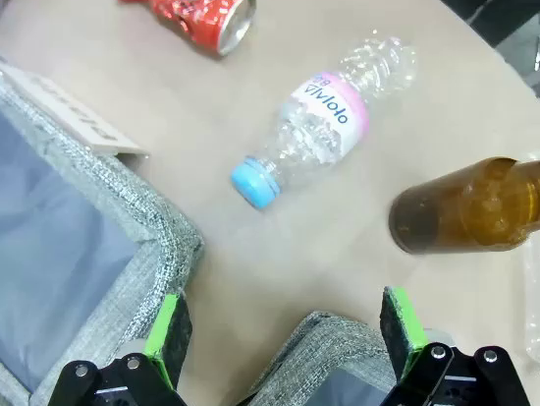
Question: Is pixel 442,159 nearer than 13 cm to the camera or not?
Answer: no

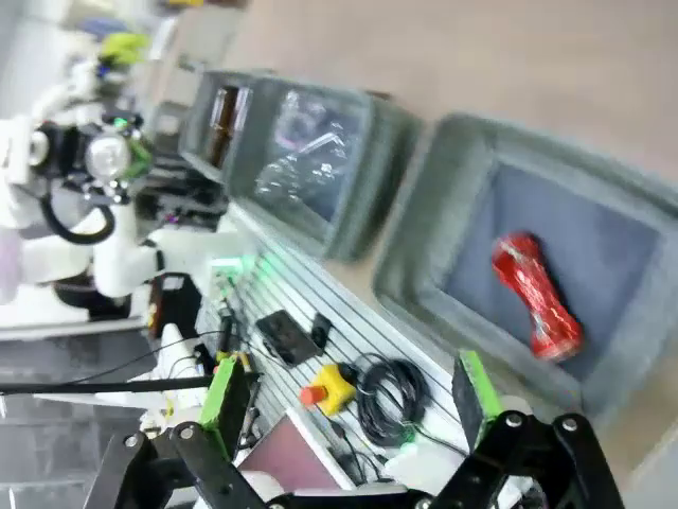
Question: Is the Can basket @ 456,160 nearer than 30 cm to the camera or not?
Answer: no

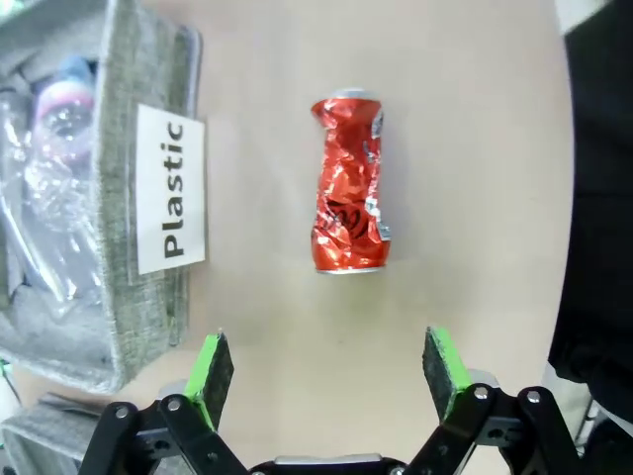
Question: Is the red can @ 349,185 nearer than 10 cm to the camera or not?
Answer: no

